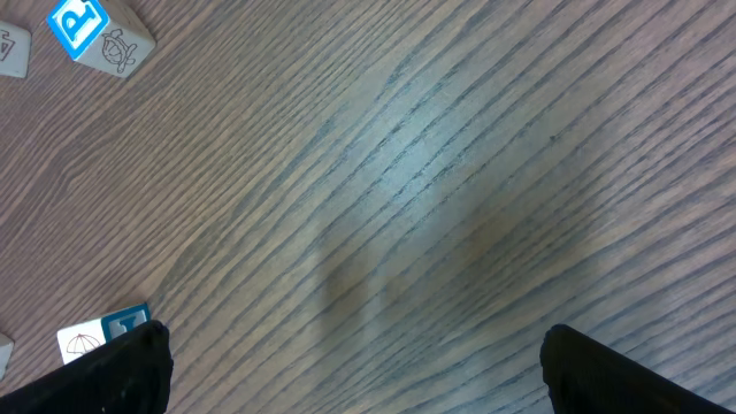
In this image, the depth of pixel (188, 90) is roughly 0.207 m.
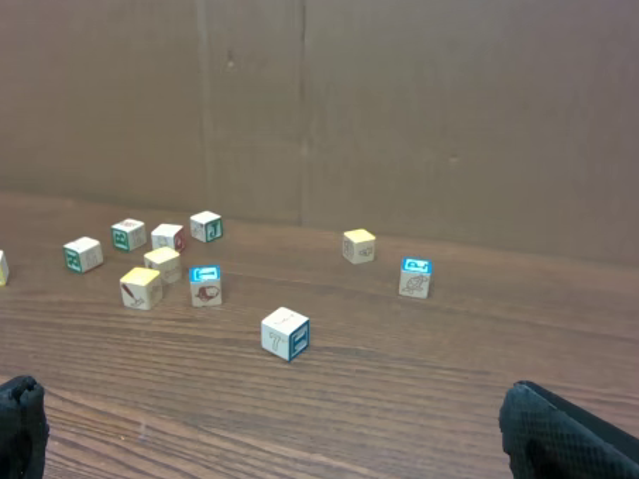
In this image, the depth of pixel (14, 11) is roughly 0.645 m.
